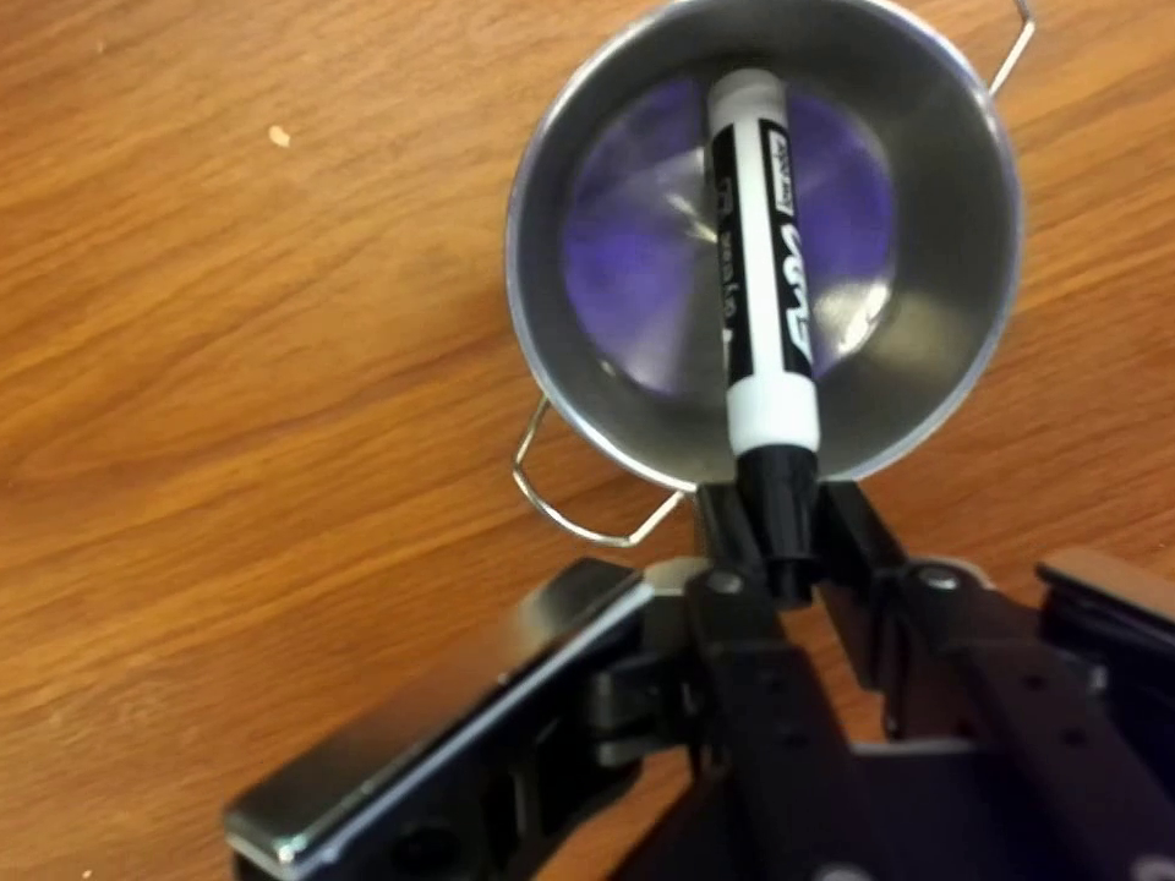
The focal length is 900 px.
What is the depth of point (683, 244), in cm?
22.3
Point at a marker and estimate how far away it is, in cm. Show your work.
Position in the image: (774, 411)
Endpoints: (724, 339), (809, 332)
Span in pixels = √((809 − 724)² + (339 − 332)²) = 85 px
True span ≈ 1.7 cm
Distance = focal length × true span ÷ span in pixels = 900 × 1.7 ÷ 85 = 18.0 cm
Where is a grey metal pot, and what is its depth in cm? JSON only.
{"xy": [905, 160], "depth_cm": 19.7}
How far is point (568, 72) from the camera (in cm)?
23.3
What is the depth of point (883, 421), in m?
0.197
